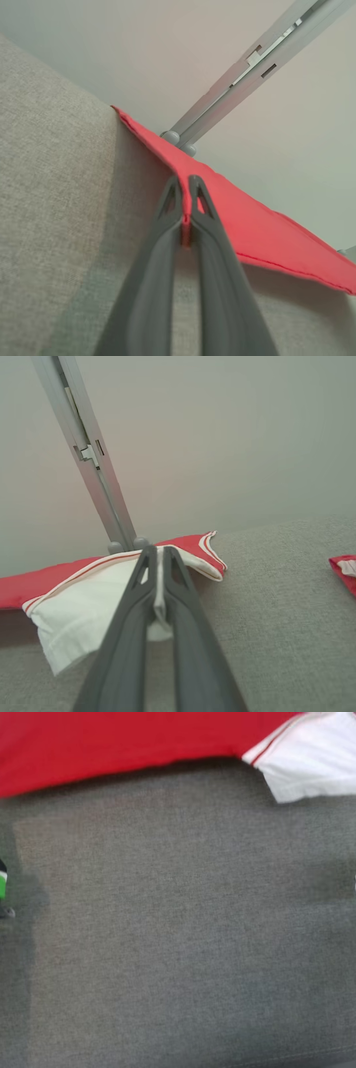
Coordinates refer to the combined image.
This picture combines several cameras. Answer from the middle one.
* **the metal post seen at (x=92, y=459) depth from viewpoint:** 55.1 cm
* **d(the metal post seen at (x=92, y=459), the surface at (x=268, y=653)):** 52.3 cm
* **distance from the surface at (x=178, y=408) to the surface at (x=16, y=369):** 33.7 cm
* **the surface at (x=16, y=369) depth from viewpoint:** 44.8 cm
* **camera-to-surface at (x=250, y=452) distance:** 56.0 cm
